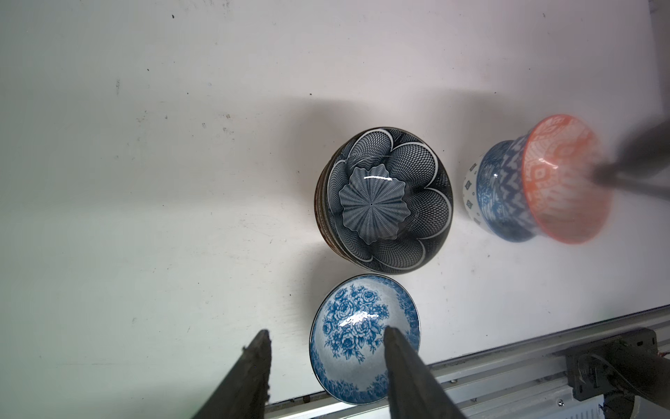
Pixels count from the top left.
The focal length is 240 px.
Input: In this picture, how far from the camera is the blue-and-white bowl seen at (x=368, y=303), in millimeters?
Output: 282
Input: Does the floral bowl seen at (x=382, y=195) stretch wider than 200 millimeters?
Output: no
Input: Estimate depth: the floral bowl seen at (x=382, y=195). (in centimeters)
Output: 23.8
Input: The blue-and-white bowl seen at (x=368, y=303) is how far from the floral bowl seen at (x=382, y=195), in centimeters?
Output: 12.7
